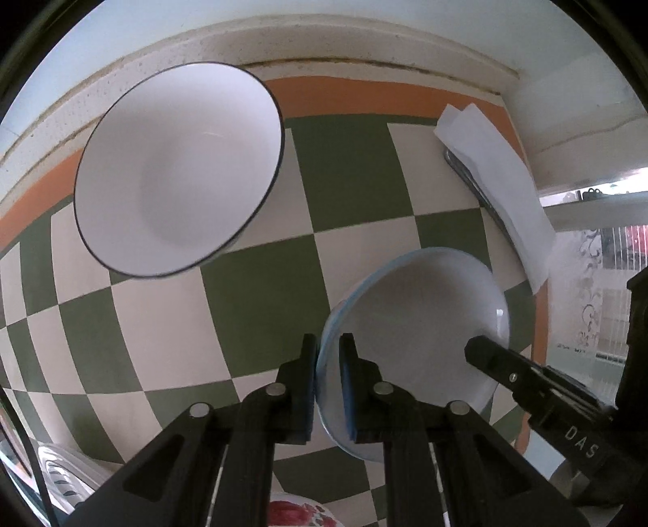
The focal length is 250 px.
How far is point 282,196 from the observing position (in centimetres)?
15.6

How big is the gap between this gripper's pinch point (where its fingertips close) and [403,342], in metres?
0.054

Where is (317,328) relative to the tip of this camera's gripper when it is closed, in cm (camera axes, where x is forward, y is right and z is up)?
(3.1, -0.7, 0.0)

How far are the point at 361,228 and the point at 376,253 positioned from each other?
2.0 centimetres

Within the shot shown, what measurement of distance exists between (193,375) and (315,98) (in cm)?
22.4

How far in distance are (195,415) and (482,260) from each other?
22.8cm

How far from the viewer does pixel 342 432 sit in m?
0.108

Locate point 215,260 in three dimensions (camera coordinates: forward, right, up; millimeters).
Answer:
(147, -72, 10)

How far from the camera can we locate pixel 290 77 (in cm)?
15.4

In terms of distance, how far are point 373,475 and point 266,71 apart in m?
0.365

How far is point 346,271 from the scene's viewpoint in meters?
0.165

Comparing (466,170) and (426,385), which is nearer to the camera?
(426,385)

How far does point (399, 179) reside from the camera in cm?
17.3

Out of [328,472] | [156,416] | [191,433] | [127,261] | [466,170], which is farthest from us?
[466,170]

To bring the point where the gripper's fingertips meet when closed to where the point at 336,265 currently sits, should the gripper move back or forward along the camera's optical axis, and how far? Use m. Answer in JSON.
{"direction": "forward", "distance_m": 0.033}

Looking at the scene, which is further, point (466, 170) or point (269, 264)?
point (466, 170)

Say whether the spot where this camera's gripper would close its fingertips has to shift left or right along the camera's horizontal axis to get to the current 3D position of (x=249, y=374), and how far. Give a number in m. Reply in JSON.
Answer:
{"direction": "left", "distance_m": 0.053}

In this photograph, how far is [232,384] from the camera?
15.0cm

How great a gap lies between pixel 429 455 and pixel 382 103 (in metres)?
0.228

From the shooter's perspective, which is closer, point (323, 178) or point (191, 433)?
point (191, 433)

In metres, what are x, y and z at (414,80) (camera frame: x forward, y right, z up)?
(0.178, 0.085, 0.192)

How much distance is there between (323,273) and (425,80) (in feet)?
0.727

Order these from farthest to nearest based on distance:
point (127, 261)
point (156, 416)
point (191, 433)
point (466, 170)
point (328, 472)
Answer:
point (466, 170)
point (328, 472)
point (156, 416)
point (127, 261)
point (191, 433)

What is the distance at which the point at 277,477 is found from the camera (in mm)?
155

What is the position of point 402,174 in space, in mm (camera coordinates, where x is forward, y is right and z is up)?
(173, 57, 77)

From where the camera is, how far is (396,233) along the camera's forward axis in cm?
17.2

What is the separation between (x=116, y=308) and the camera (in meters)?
0.131
